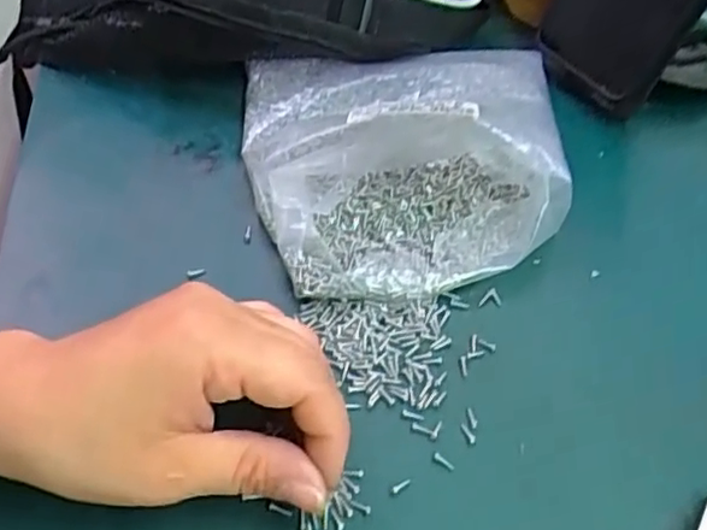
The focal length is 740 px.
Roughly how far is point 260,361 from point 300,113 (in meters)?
0.202

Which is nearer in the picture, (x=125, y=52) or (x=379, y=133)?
(x=379, y=133)

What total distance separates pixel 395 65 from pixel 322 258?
0.461ft

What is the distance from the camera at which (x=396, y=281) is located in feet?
1.060

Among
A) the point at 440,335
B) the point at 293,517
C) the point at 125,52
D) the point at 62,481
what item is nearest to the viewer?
the point at 62,481

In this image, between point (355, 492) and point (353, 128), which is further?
point (353, 128)

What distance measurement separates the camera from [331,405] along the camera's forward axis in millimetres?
235

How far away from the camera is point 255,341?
0.229 metres

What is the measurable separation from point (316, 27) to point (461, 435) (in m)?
0.222

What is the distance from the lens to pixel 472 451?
282 mm

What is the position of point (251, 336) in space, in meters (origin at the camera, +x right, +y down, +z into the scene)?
(-0.032, 0.022, 0.229)

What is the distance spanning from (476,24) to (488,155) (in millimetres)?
112

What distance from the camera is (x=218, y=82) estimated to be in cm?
42.3

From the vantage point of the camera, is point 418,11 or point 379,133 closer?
point 379,133

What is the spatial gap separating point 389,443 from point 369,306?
0.061 metres

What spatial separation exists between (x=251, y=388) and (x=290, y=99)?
8.12 inches

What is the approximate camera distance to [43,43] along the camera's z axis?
0.425 meters

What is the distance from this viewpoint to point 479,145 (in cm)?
35.5

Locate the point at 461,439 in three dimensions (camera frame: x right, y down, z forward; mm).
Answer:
(42, 67, 286)

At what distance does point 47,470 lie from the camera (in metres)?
0.230

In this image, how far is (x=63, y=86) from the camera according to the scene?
450 mm

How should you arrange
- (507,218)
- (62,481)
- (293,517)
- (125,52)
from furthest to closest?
(125,52) > (507,218) > (293,517) > (62,481)

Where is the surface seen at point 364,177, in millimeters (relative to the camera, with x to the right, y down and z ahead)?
(5, -43, 361)
